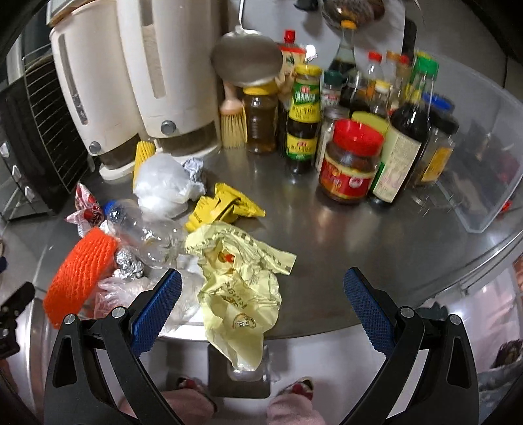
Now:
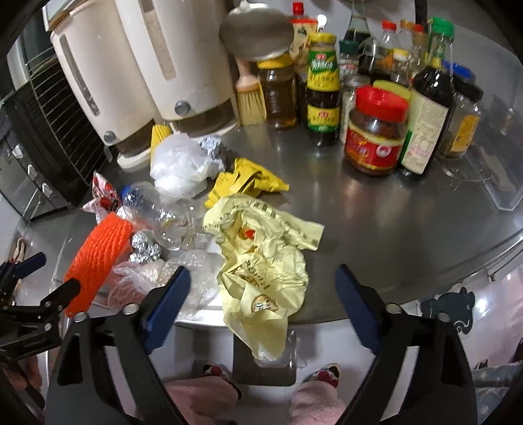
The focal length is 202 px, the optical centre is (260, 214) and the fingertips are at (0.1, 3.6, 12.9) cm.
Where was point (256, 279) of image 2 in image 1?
[235, 299]
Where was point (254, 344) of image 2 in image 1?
[234, 357]
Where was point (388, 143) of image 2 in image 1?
[361, 175]
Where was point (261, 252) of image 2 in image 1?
[239, 275]
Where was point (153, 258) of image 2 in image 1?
[137, 275]
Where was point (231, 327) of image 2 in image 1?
[212, 341]
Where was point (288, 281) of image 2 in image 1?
[263, 301]
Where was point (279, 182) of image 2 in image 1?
[256, 209]
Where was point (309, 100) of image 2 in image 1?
[289, 129]
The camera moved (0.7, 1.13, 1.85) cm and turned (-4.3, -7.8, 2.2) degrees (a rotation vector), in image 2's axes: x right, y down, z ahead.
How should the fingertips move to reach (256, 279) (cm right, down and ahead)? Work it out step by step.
Match in image 1: (235, 299)
Lens distortion: too large to triangulate
Depth ≈ 15.1 cm
Right of the camera ≈ -0.4 cm
Down from the camera ≈ 5.0 cm
From the fingertips = (right, down, depth) − fingertips = (-0.4, 5.0, 15.1) − (0.1, 3.6, 12.9) = (-0.5, 1.4, 2.2) cm
Is that point where the fingertips would close? no
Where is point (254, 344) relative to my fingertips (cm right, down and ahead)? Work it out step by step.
Match in image 1: (234, 357)
Lens distortion: too large to triangulate
Depth ≈ 14.4 cm
Right of the camera ≈ -0.5 cm
Down from the camera ≈ 10.9 cm
From the fingertips = (right, down, depth) − fingertips = (-0.5, 10.9, 14.4) − (0.1, 3.6, 12.9) = (-0.6, 7.3, 1.5) cm
Is that point where the fingertips would close? no
